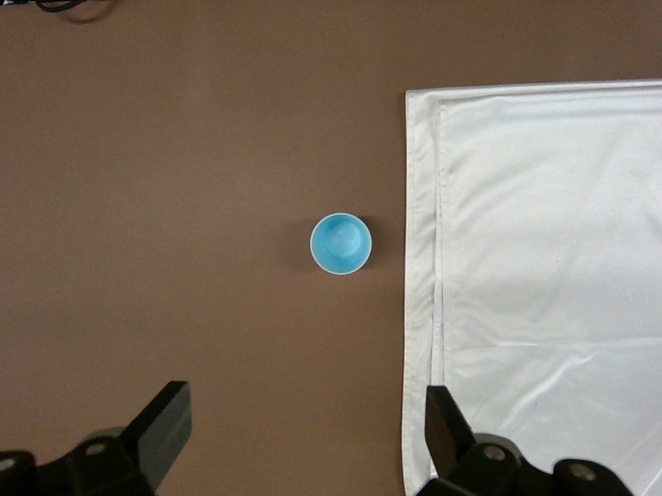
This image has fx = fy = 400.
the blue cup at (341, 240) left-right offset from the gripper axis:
20 mm right
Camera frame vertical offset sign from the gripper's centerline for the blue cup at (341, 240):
Up
